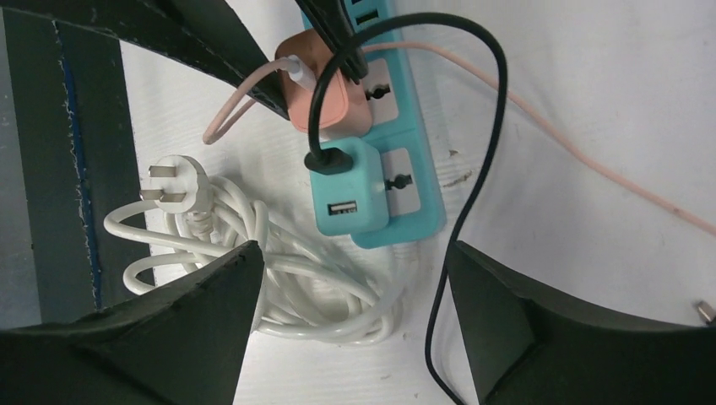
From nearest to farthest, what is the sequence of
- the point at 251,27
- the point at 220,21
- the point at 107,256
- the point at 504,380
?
the point at 504,380
the point at 220,21
the point at 251,27
the point at 107,256

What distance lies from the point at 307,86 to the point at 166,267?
0.198 meters

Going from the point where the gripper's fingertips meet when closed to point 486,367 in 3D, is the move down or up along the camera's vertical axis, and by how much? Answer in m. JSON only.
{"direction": "down", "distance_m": 0.033}

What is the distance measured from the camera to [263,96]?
14.4 cm

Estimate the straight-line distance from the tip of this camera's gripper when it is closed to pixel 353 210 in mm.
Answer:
13

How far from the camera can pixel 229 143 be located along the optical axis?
248 mm

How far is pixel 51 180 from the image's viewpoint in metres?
0.295

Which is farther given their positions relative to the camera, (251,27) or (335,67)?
(251,27)

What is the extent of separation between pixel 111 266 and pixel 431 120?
270mm

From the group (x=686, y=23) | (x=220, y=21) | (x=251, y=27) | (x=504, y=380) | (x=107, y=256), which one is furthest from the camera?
(x=107, y=256)

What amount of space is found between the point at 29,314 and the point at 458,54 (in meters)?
0.405

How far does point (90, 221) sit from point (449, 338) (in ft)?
0.947

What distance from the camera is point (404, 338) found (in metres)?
0.216

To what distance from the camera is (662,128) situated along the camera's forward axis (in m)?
0.181

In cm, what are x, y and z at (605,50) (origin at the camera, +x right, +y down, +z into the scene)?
(12.5, -7.5, 18.7)

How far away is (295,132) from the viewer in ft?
0.770

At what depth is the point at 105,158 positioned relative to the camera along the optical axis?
11.02 inches

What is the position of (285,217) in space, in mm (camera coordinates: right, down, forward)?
(-52, 13, 237)

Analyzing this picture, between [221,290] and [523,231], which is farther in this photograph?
[523,231]

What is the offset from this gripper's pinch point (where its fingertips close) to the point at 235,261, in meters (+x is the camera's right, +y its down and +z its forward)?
(-0.040, 0.003, -0.035)

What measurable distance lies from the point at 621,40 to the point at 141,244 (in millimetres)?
336

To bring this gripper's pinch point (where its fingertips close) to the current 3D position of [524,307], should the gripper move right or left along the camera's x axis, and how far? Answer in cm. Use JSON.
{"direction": "right", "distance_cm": 3.8}

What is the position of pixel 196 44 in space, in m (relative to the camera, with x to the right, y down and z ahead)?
(-0.052, -0.047, 0.109)

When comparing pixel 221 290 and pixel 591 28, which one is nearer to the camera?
pixel 221 290

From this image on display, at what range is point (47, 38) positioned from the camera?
29.6 centimetres

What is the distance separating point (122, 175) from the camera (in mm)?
275

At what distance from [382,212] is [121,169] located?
231 mm
